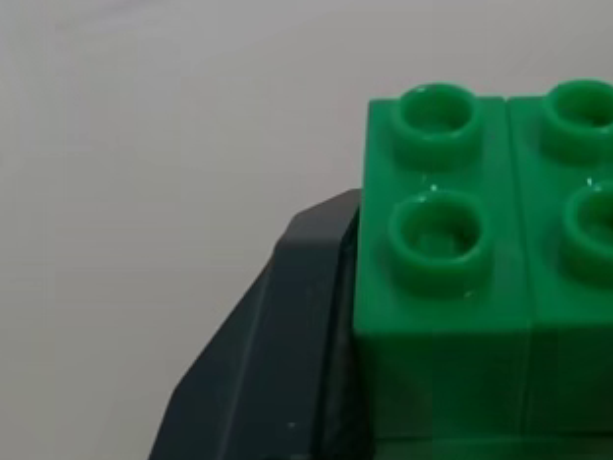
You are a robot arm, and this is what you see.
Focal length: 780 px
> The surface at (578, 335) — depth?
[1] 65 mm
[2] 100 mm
1
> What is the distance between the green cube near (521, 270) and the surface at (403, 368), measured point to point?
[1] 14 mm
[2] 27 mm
1
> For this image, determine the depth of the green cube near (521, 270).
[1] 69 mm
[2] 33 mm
1
